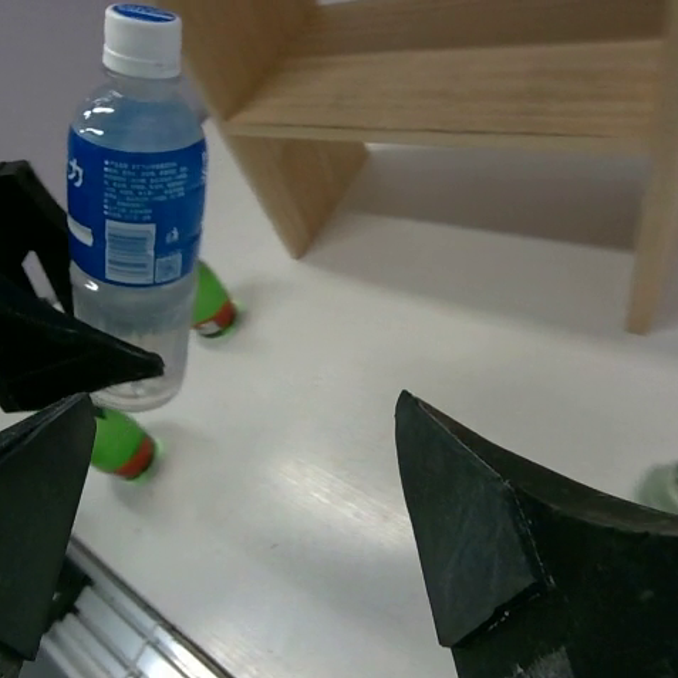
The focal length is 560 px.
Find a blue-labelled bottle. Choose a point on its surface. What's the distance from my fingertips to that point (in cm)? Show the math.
Where the fingertips would meet: pixel (241, 407), depth ≈ 14.9 cm
Blue-labelled bottle: pixel (138, 145), depth ≈ 22.7 cm
Forward = object depth - fingertip depth = 22.7 - 14.9 = 7.8 cm
Right of the fingertips ≈ -4.5 cm
Down from the fingertips ≈ -9.7 cm
Distance = √(forward² + right² + down²) = √(7.8² + (-4.5)² + (-9.7)²) = 13.2 cm
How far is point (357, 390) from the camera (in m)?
0.579
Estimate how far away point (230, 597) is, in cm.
51.5
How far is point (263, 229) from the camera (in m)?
0.783
